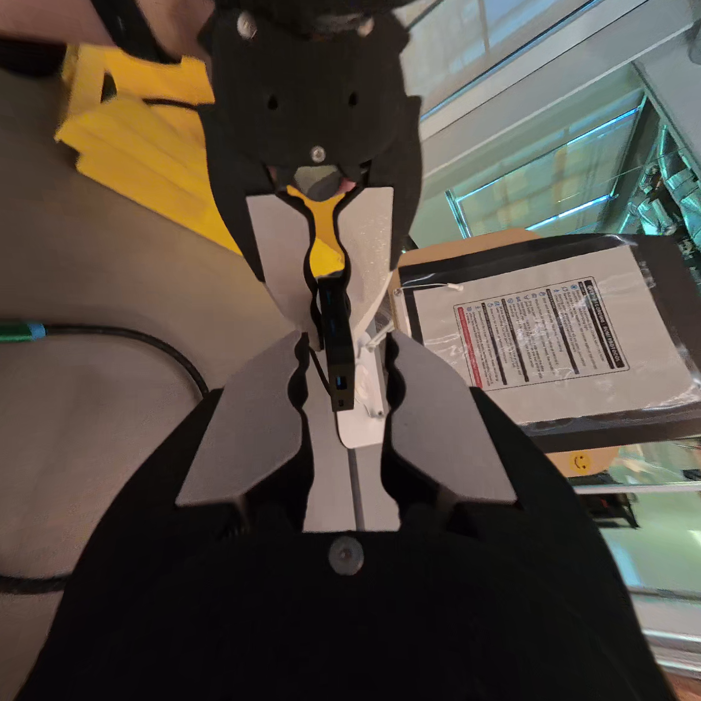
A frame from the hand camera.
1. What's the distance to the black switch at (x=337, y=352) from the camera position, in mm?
~134 mm.
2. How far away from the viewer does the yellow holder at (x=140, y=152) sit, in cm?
~22.7 cm.
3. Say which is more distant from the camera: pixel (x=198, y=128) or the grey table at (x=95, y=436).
Pixel (x=198, y=128).
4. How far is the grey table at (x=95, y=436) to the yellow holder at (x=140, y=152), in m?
~0.215 m.
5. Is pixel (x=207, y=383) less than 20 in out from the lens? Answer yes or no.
Yes.
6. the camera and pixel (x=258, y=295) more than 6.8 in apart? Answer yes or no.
Yes.
